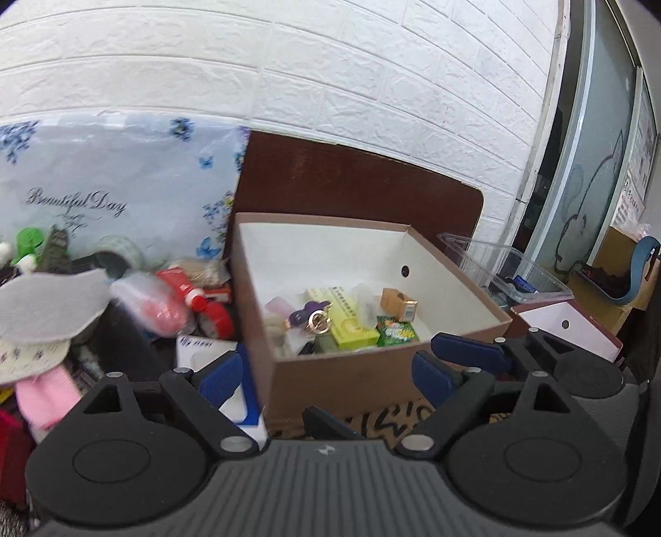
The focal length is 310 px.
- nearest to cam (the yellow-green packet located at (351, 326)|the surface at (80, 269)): surface at (80, 269)
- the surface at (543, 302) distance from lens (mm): 449
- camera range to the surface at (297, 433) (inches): 10.9
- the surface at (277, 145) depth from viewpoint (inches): 15.2
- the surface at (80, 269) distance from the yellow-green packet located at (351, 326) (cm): 36.0
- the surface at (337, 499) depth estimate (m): 0.043
